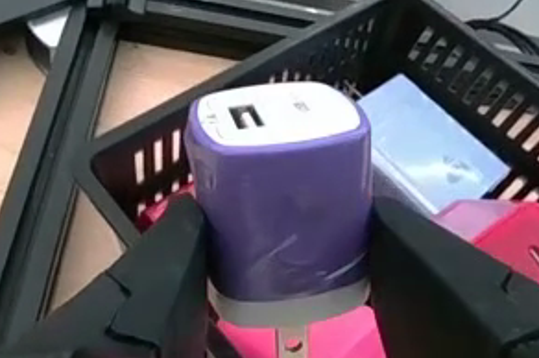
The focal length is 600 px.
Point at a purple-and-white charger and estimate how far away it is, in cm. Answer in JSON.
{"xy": [279, 200], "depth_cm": 9.2}
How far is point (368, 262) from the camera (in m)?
0.099
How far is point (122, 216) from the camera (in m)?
0.151
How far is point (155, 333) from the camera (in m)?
0.062
